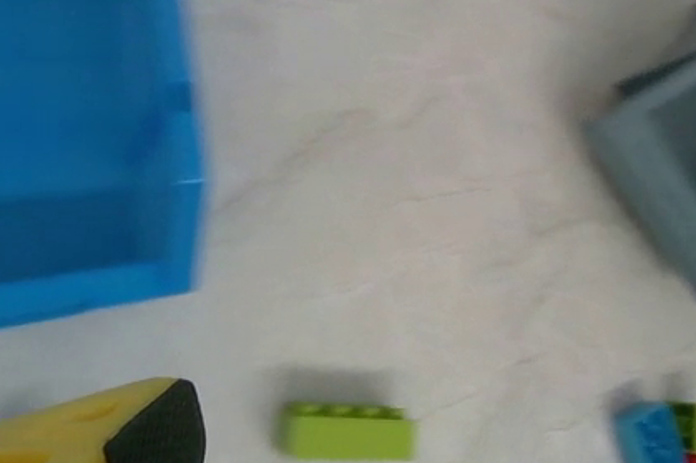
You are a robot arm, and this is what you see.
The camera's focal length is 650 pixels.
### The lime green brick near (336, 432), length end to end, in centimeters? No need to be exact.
7 centimeters

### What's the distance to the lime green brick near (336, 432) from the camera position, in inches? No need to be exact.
12 inches

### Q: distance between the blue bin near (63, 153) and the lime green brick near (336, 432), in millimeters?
183 millimeters

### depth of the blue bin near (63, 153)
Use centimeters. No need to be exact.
30 centimeters

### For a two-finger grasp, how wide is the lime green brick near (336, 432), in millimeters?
24 millimeters

